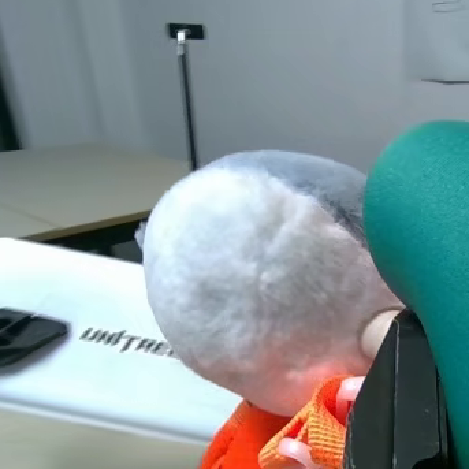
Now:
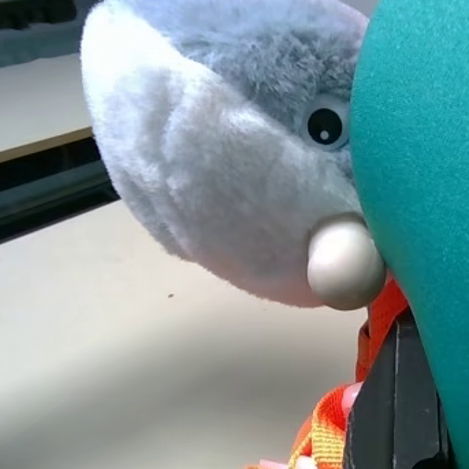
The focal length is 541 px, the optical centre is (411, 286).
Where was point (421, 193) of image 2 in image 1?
moved
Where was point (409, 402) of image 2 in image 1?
on the gripper
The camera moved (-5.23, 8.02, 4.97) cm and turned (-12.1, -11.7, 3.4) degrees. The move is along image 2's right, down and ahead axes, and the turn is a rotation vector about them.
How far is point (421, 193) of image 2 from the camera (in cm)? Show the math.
Same point in image 1: it moved, so can't triangulate
Depth ≈ 7.5 cm
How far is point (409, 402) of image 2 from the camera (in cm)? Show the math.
Same point in image 1: it moves with the camera, so can't triangulate
Depth ≈ 8.5 cm
